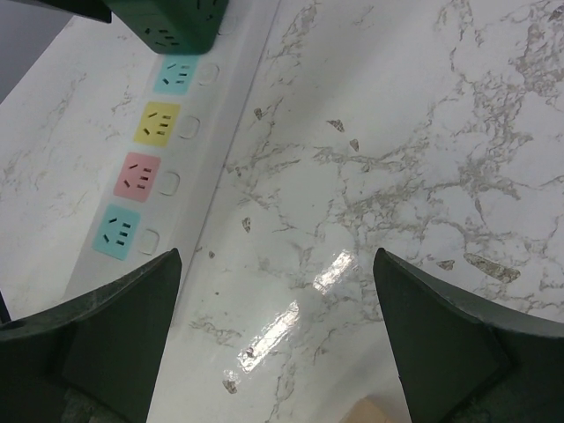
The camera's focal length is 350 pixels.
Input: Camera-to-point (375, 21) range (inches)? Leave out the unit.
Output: 9.5
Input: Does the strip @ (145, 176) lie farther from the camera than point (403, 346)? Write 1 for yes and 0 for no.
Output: 1
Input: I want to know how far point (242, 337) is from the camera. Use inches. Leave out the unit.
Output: 8.7
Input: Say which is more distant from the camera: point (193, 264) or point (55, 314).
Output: point (193, 264)
